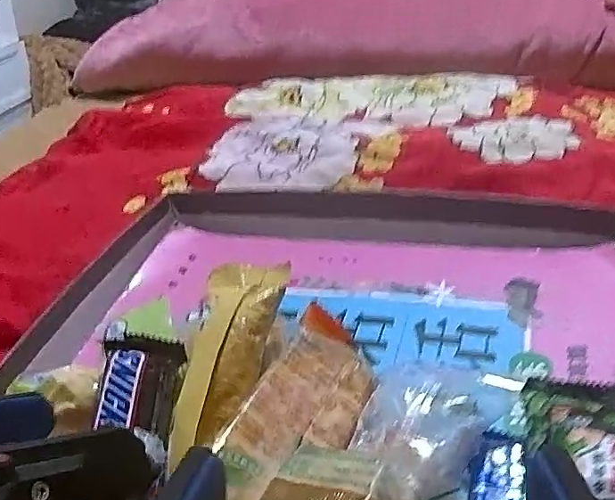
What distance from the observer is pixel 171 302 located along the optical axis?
0.304 m

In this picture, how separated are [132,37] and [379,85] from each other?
46.3 cm

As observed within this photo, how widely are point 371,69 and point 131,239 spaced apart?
0.395 metres

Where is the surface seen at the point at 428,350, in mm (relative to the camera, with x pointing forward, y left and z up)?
(240, -54, -45)

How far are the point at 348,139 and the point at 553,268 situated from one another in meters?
0.205

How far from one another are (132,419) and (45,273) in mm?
200

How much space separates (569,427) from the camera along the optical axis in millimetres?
134

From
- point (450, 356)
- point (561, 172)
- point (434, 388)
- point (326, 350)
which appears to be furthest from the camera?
point (561, 172)

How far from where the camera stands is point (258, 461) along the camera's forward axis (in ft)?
0.536

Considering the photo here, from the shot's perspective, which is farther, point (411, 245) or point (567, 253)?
point (411, 245)

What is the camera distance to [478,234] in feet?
0.985

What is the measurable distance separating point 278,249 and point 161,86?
53.3 cm

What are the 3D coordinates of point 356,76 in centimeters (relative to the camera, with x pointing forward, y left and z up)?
(62.6, -5.3, 20.6)

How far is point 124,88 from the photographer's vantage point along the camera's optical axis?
0.811 m

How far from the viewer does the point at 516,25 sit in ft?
1.950

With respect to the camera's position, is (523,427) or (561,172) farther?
(561,172)

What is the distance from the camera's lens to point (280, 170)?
0.428 m

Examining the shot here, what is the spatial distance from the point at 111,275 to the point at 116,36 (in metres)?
0.699

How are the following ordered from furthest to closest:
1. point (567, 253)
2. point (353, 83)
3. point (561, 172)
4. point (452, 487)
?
point (353, 83) > point (561, 172) > point (567, 253) > point (452, 487)

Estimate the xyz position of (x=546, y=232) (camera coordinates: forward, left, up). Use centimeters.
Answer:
(28.6, -13.3, 1.2)

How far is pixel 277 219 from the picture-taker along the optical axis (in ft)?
1.126

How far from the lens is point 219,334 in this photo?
193mm

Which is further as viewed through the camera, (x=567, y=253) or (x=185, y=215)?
(x=185, y=215)
